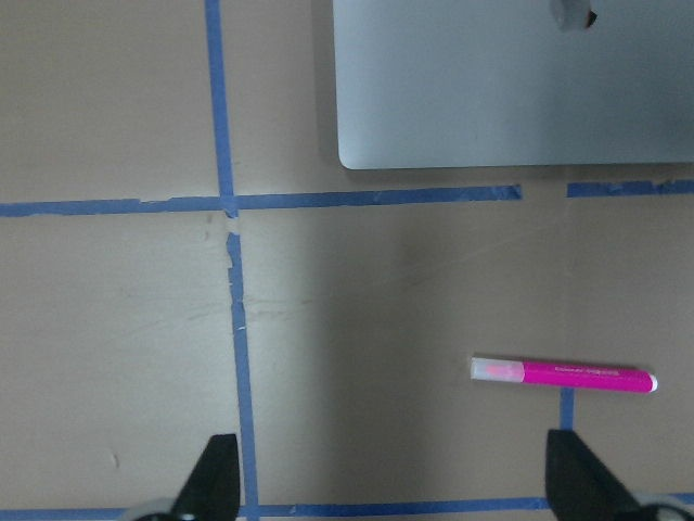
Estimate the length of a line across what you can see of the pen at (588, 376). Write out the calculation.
Physical size ~ 13.5 cm
Opposite edges: (471, 368), (656, 381)
Size in the image = sqrt((656 - 471)**2 + (381 - 368)**2) = 185 px
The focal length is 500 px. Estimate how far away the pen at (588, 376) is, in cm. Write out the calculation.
Depth = focal length * physical size / size in the image = 500 * 13.5 / 185 = 36.5 cm
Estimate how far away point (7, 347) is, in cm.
37.4
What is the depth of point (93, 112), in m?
0.348
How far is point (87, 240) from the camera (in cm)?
36.1
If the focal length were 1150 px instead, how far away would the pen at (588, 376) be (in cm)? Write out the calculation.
Depth = focal length * physical size / size in the image = 1150 * 13.5 / 185 = 83.9 cm
